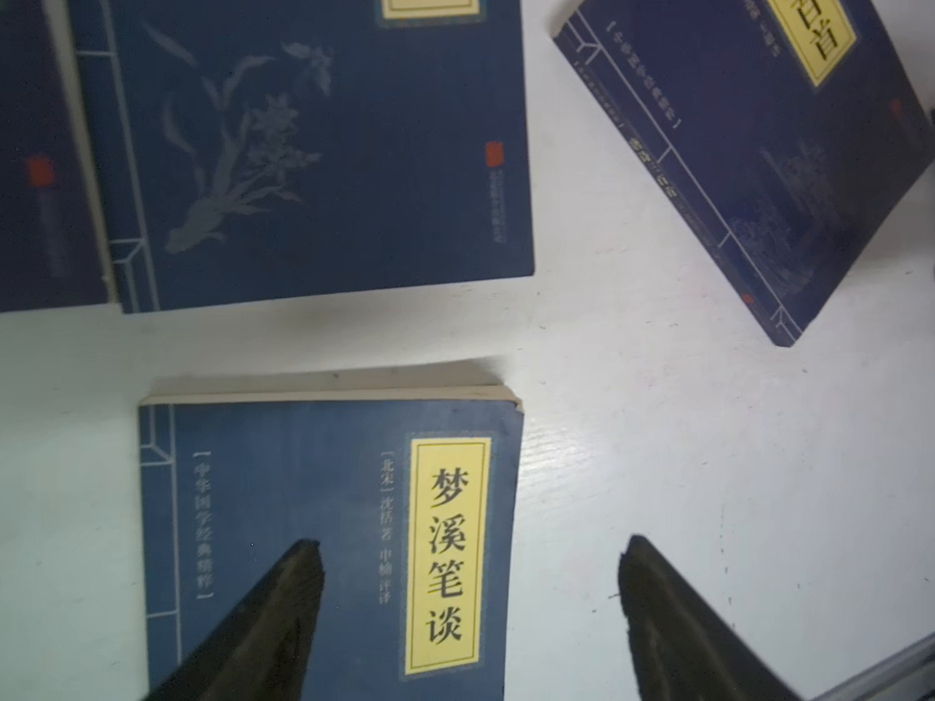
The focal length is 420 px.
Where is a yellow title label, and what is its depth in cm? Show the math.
Location: (449, 462)
Edge pixels: (444, 668), (451, 438)
Apparent span = √((451 - 444)² + (668 - 438)²) = 230 px
Physical span ≈ 9.7 cm
Depth = focal length × physical span / apparent span = 420 × 9.7 / 230 = 17.7 cm
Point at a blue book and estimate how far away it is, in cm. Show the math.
Location: (374, 473)
Edge pixels: (144, 553), (510, 542)
Apparent span = √((510 - 144)² + (553 - 542)²) = 366 px
Physical span ≈ 13.4 cm
Depth = focal length × physical span / apparent span = 420 × 13.4 / 366 = 15.4 cm
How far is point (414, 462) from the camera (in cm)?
16.3
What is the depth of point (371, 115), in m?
0.142
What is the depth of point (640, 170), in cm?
18.8
